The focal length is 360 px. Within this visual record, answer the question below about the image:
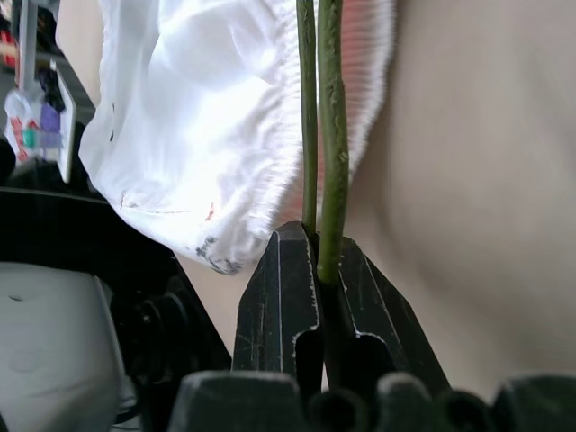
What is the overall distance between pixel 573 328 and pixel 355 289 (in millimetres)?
54

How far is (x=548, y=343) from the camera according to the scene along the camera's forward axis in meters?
0.081

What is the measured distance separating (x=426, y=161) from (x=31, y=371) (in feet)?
0.940

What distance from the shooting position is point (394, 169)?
0.357 feet

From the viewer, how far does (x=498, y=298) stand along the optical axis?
0.089 metres

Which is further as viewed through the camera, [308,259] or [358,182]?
[358,182]

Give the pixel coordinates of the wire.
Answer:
(331, 135)

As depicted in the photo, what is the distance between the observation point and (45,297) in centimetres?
27.8

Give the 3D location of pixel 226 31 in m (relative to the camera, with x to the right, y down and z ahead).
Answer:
(-0.023, -0.073, 0.143)

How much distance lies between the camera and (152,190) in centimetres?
23.3

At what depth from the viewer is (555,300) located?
0.080 meters

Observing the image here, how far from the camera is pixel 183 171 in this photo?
200 millimetres

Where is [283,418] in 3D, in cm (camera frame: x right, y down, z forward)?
(0.0, 2.6, 4.4)

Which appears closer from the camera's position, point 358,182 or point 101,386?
point 358,182

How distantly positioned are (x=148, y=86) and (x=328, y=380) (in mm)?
227

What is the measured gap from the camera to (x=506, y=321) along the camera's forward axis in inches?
3.45

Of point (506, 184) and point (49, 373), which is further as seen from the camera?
point (49, 373)

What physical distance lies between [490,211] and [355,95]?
0.053 metres
